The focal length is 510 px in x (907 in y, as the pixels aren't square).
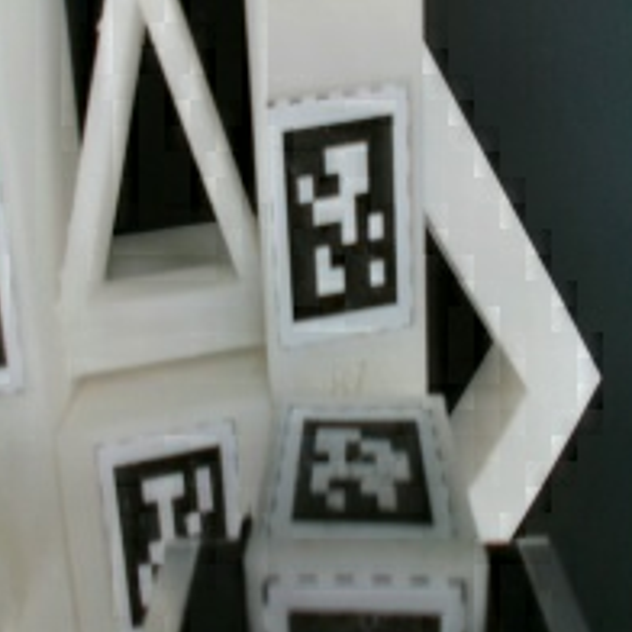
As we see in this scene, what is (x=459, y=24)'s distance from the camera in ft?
0.593

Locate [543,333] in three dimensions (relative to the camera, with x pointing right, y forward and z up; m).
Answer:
(0.080, 0.178, -0.003)

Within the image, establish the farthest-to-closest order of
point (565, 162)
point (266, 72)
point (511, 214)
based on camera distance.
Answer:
point (565, 162), point (511, 214), point (266, 72)

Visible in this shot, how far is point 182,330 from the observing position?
126 millimetres

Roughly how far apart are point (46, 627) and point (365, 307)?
86mm

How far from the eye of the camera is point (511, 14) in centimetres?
18.1

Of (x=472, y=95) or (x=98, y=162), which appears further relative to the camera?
(x=472, y=95)

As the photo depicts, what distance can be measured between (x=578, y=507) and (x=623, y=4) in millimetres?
116

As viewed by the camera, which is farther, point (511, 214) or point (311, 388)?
point (511, 214)

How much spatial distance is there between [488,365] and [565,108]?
6.1 cm

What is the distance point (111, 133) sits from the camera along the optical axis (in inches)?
4.85

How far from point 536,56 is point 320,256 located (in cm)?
11.4

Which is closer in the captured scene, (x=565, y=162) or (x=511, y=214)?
(x=511, y=214)

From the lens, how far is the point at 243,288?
0.126m

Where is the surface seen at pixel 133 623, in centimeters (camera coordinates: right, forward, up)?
(-4.3, 12.3, -4.1)

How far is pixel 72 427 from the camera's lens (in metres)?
0.118

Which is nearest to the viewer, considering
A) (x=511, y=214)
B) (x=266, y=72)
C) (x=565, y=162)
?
(x=266, y=72)

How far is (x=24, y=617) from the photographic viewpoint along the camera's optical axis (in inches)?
4.75

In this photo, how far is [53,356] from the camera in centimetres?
12.0

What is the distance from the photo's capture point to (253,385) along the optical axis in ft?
0.400

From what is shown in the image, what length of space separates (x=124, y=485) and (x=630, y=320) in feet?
0.635

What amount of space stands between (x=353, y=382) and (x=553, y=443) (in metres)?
0.101

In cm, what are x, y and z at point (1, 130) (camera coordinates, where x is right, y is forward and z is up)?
(-6.7, 11.0, 2.2)
